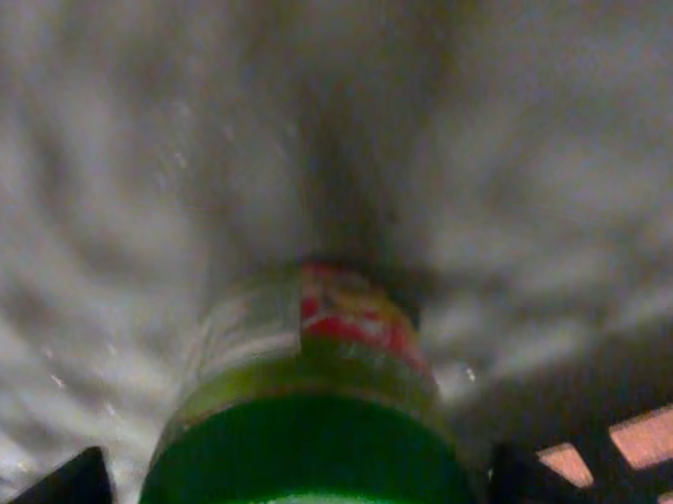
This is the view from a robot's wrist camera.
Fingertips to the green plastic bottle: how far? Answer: 1.0 inches
